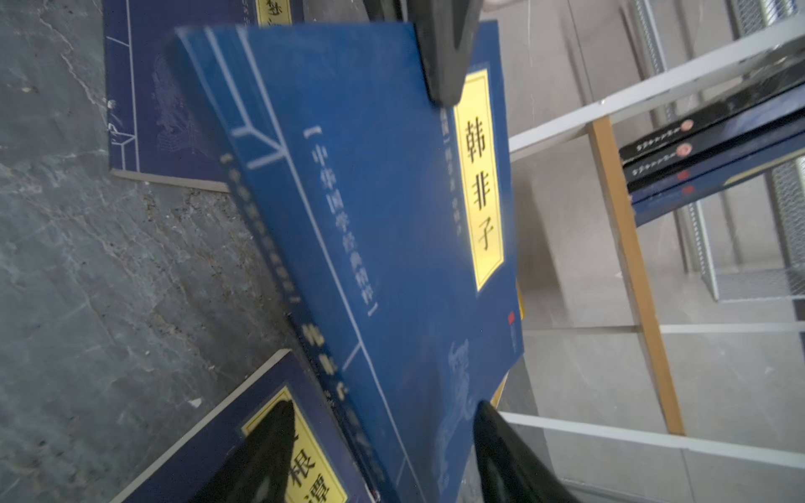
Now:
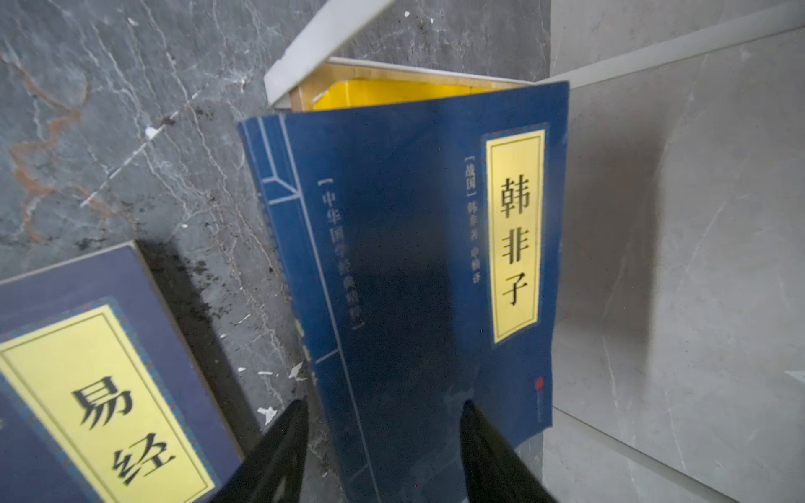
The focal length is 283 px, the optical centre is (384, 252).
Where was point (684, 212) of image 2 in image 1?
[550, 214]
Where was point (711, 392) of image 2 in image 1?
[594, 299]
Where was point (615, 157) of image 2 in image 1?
[513, 195]
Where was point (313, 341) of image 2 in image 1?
moved
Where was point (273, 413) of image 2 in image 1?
hidden
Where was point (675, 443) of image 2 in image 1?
[591, 338]
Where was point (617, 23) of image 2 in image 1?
hidden
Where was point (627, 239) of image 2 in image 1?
[532, 234]
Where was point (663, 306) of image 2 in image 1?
[559, 263]
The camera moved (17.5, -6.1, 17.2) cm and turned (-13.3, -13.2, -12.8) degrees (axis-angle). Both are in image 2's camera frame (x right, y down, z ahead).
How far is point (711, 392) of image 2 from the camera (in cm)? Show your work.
Same point in image 1: (594, 299)
Lens distortion: small, but non-square pixels can throw off triangulation
Estimated depth: about 28.9 cm
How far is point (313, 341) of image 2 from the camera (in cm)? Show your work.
Same point in image 1: it moved, so can't triangulate
Estimated depth: about 9.1 cm
